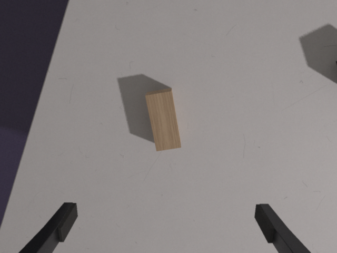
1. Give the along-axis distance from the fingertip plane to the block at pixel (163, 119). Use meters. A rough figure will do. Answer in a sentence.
In the pointing direction, the distance still to close between the jaws and the block at pixel (163, 119) is 0.17 m.
